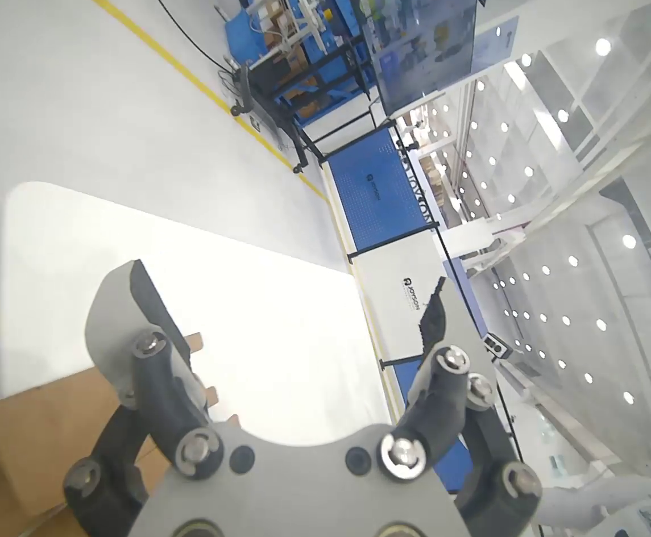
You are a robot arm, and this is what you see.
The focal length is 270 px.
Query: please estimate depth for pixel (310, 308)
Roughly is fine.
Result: The depth is 25 in.
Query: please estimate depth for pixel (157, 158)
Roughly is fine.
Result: The depth is 45 in.
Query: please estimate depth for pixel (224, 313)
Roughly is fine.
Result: The depth is 13 in.
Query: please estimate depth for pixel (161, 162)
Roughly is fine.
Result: The depth is 45 in.
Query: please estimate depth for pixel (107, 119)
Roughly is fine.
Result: The depth is 37 in.
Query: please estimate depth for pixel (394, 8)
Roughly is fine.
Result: The depth is 68 in.
